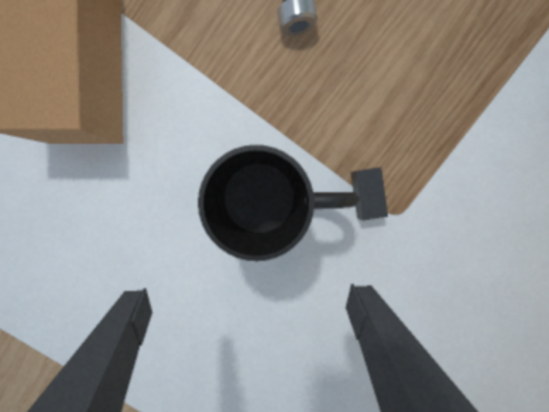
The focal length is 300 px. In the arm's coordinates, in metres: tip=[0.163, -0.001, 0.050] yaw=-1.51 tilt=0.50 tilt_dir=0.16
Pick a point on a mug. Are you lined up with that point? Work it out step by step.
Mug: at (261, 202)
Going straight down, the gripper lands at: (257, 244)
Error right in the picture ≈ 0.004 m
Error up in the picture ≈ 0.037 m
Picture right, in the arm's axes = (cos(yaw), sin(yaw)) = (cos(-1.51), sin(-1.51)) = (0.061, -0.998)
Picture up, in the arm's axes = (-sin(yaw), cos(yaw)) = (0.998, 0.061)
Move = error right × picture right + error up × picture up = 0.004 × (0.061, -0.998) + 0.037 × (0.998, 0.061) = (0.037, -0.002) m
New position = tip + move = (0.163, -0.001) + (0.037, -0.002) = (0.200, -0.003) m
Distance to move = √(0.037² + (-0.002)²) = 0.037 m
Lined up (within 0.02 m)? 0.037 ≥ 0.02, so no
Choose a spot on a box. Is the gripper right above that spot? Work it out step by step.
Box: at (48, 40)
Going straight down, the gripper lands at: (257, 244)
Error right in the picture ≈ -0.134 m
Error up in the picture ≈ 0.149 m
Picture right, in the arm's axes = (cos(yaw), sin(yaw)) = (cos(-1.51), sin(-1.51)) = (0.061, -0.998)
Picture up, in the arm's axes = (-sin(yaw), cos(yaw)) = (0.998, 0.061)
Move = error right × picture right + error up × picture up = -0.134 × (0.061, -0.998) + 0.149 × (0.998, 0.061) = (0.141, 0.143) m
New position = tip + move = (0.163, -0.001) + (0.141, 0.143) = (0.304, 0.142) m
Distance to move = √(0.141² + 0.143²) = 0.201 m
Lined up (within 0.02 m)? 0.201 ≥ 0.02, so no
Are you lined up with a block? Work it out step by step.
Block: at (370, 194)
Going straight down, the gripper lands at: (257, 244)
Error right in the picture ≈ 0.094 m
Error up in the picture ≈ 0.043 m
Picture right, in the arm's axes = (cos(yaw), sin(yaw)) = (cos(-1.51), sin(-1.51)) = (0.061, -0.998)
Picture up, in the arm's axes = (-sin(yaw), cos(yaw)) = (0.998, 0.061)
Move = error right × picture right + error up × picture up = 0.094 × (0.061, -0.998) + 0.043 × (0.998, 0.061) = (0.049, -0.091) m
New position = tip + move = (0.163, -0.001) + (0.049, -0.091) = (0.212, -0.092) m
Distance to move = √(0.049² + (-0.091)²) = 0.103 m
Lined up (within 0.02 m)? 0.103 ≥ 0.02, so no
